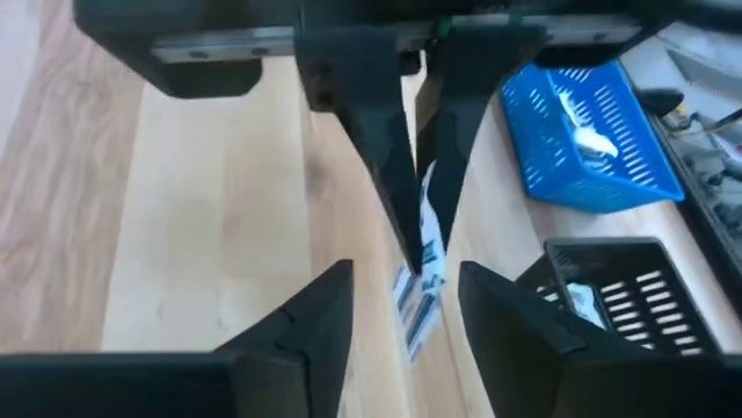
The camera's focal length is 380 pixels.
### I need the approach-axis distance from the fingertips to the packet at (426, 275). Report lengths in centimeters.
0.8 centimeters

